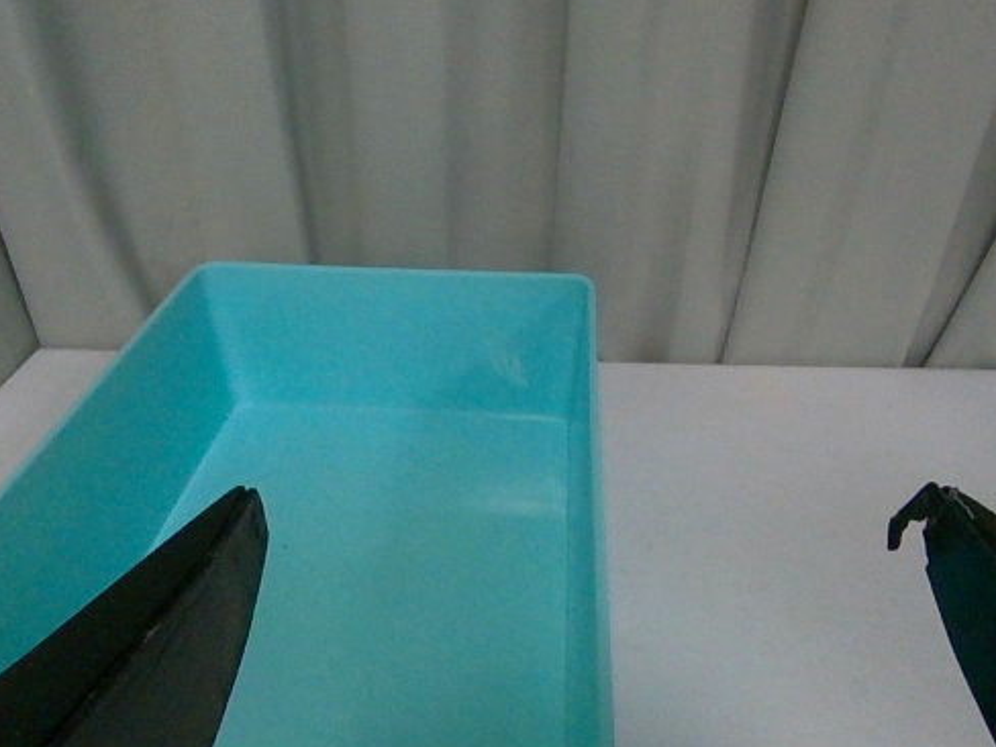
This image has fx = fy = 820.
the turquoise bin at (405, 411) side relative to gripper (left/right):
left
forward gripper travel left to the turquoise bin at (405, 411):
36 centimetres
